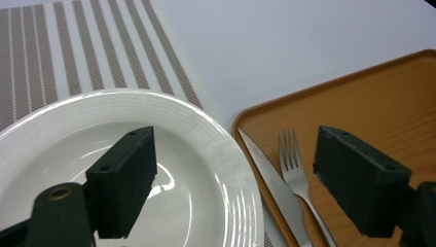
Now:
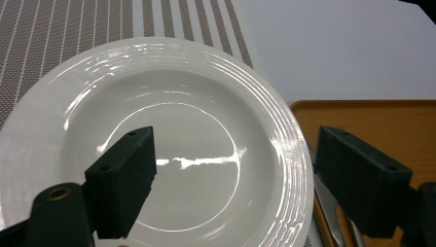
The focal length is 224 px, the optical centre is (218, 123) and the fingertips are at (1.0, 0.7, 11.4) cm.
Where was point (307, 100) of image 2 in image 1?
[256, 105]
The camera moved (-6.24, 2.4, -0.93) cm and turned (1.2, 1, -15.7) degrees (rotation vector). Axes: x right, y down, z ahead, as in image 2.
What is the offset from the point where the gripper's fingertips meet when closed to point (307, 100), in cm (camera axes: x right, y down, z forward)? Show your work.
Same point in image 1: (256, 105)
Lens distortion: small
Corrected for the turn = (256, 105) rotated by (-1.2, -1, 15.7) degrees = (255, 120)
Shift in x = 255 - 307 = -52 px
Pixels from centre = 255 - 218 = 37 px
Depth = (focal length × move right - pixels from centre × move ahead) / shift = (224 × (-6.24) - 37 × (-0.93)) / (-52) = (-1397.76 - (-34.41)) / (-52) = -1363.35 / (-52) = 26.2 cm
Right of the camera ≈ 10.6 cm
Down from the camera ≈ -2.8 cm
From the fingertips = (right, down, depth) - fingertips = (10.6, -2.8, 26.2) - (1.0, 0.7, 11.4) = (9.6, -3.5, 14.8) cm
Would the fingertips close on that exact spot? no
